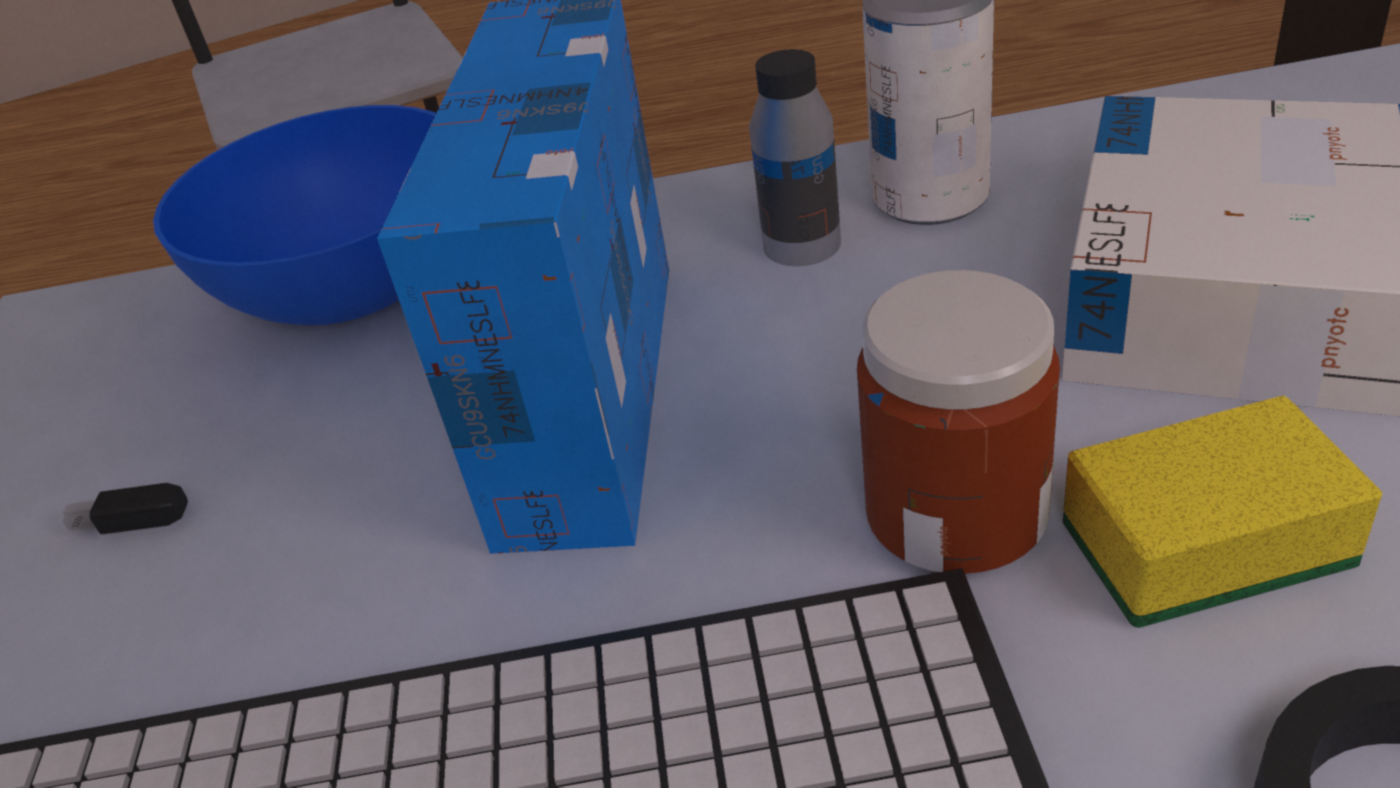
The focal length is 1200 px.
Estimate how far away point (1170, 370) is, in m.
0.525
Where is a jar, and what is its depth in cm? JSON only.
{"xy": [958, 419], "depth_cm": 41.5}
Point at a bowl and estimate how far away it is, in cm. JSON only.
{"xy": [296, 213], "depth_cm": 72.5}
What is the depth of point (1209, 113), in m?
0.592
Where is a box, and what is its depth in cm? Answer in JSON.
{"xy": [538, 275], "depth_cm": 41.8}
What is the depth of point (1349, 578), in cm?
44.3
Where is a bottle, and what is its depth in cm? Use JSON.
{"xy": [794, 161], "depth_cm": 60.9}
